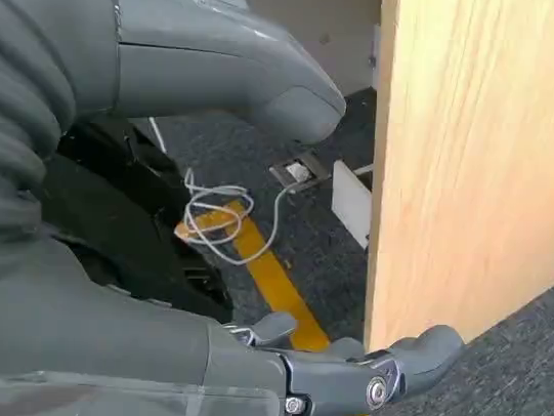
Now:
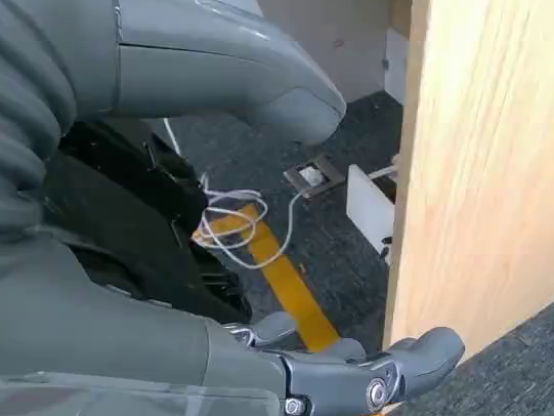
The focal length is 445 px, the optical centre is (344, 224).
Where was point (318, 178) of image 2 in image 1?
[305, 174]
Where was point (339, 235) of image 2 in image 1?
[324, 231]
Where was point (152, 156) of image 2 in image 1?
[132, 150]
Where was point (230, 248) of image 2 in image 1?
[215, 243]
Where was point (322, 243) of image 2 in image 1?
[307, 239]
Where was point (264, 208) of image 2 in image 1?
[250, 204]
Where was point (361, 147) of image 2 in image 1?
[348, 143]
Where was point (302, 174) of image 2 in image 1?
[289, 170]
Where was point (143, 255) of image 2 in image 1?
[117, 251]
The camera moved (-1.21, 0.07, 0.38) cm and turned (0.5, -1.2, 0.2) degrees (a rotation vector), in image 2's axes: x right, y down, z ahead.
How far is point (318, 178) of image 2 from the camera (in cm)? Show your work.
In image 1: (305, 174)
Lens distortion: small
With the camera's turn undone = (305, 174) rotated by (-0.5, 1.2, -0.2) degrees = (314, 178)
Parallax in x = 314 - 318 = -4 px, too small to triangulate
Depth: about 113.9 cm
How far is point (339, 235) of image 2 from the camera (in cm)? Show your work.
In image 1: (324, 231)
Lens distortion: small
With the camera's turn undone = (324, 231) rotated by (-0.5, 1.2, -0.2) degrees = (333, 235)
Parallax in x = 333 - 339 = -6 px, too small to triangulate
Depth: about 101.7 cm
